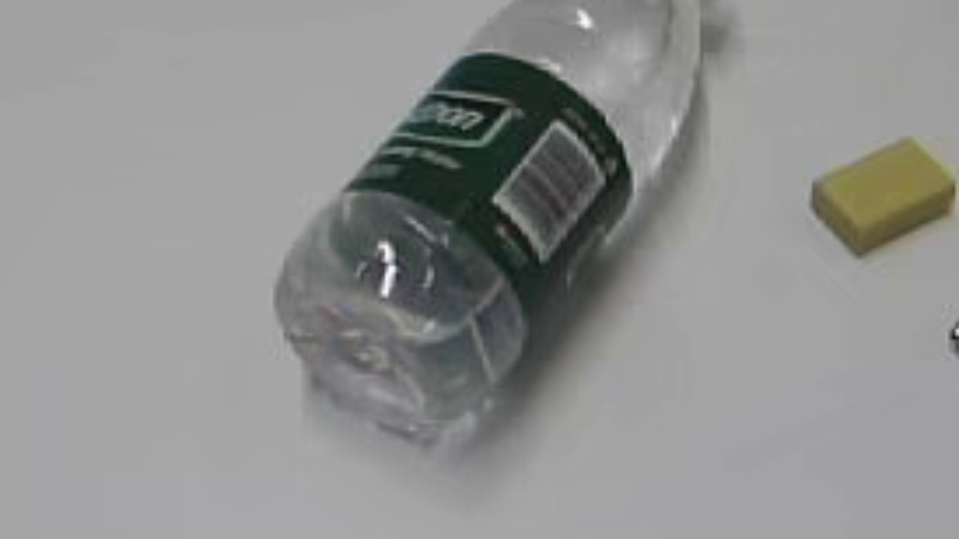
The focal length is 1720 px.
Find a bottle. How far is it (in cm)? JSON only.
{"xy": [418, 285], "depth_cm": 38.9}
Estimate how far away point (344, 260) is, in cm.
39.6
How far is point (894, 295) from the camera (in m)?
0.446
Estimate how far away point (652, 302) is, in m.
0.447
